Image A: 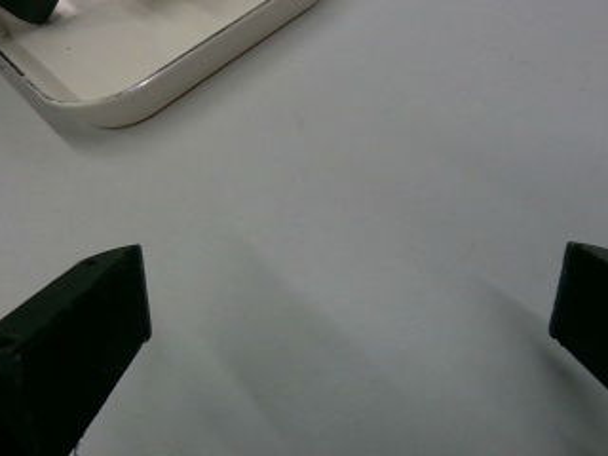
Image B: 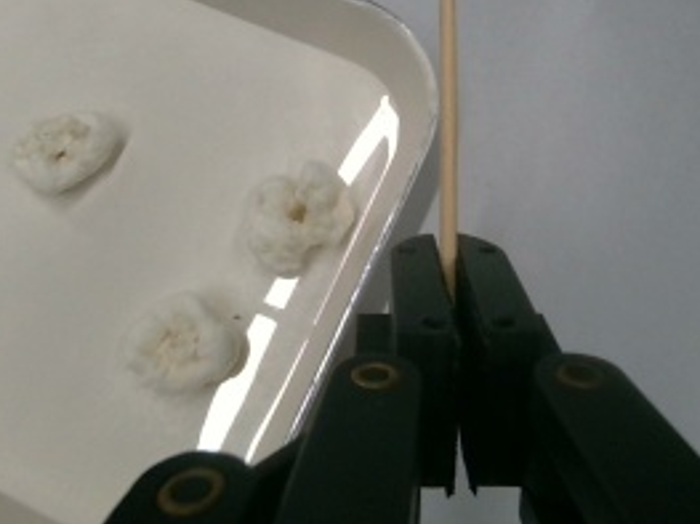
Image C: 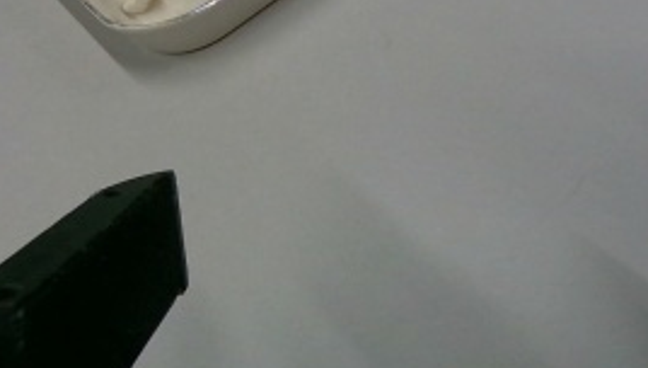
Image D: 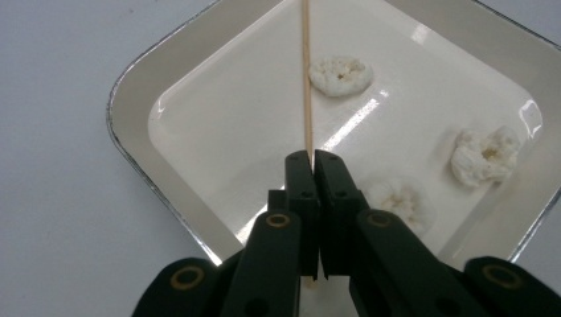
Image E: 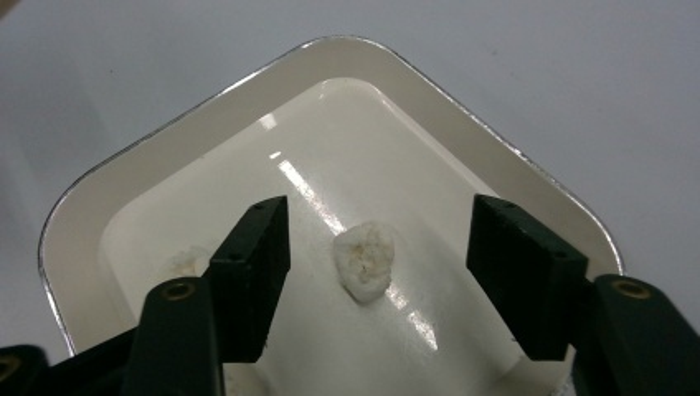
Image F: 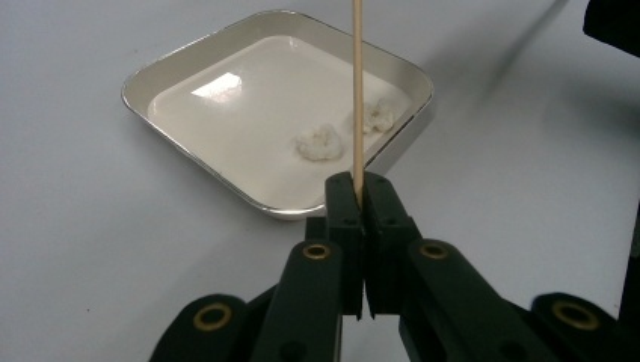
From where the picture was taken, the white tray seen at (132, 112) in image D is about 4.8 in away.
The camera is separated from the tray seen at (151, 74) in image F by 8.0 in.
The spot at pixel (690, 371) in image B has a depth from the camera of 5.3 in.
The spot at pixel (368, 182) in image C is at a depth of 5.6 in.
